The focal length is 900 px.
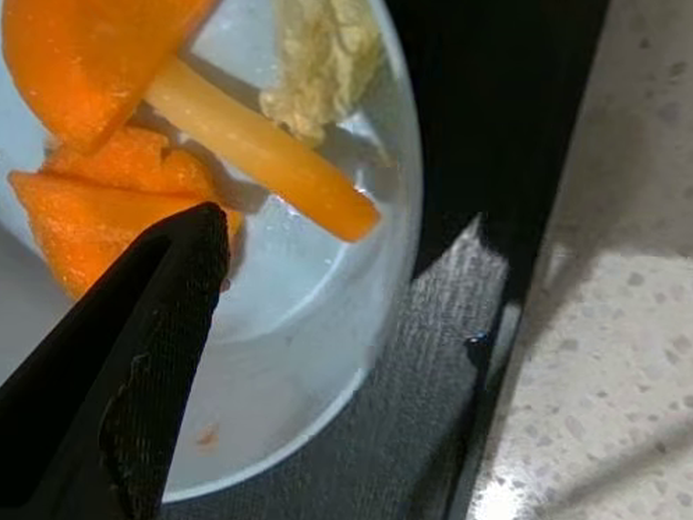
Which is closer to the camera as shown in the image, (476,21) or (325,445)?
(476,21)

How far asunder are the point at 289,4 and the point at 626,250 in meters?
0.083

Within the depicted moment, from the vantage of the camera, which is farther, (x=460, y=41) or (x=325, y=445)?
(x=325, y=445)

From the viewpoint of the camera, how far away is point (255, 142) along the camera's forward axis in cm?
17.5

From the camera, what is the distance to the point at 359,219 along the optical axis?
0.561 ft

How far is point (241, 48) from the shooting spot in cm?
17.9

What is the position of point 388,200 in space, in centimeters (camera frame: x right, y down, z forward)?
(0.8, -1.1, 17.1)

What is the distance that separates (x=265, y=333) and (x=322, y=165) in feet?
0.138

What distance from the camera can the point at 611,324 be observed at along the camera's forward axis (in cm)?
18.9

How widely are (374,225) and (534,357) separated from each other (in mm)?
51

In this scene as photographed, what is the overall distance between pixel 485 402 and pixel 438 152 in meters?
0.054

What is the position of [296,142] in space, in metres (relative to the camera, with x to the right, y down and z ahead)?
(-0.009, -0.022, 0.175)

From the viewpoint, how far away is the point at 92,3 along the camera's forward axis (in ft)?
0.578

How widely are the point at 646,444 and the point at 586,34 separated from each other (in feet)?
0.301

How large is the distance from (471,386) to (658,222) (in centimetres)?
5.4

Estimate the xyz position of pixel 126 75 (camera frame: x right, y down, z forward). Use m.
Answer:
(-0.040, -0.034, 0.176)

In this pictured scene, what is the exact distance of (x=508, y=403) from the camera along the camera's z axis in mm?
200

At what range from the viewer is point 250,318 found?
0.649 ft

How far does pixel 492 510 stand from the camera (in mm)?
209

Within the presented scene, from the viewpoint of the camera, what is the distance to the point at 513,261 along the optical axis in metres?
0.184
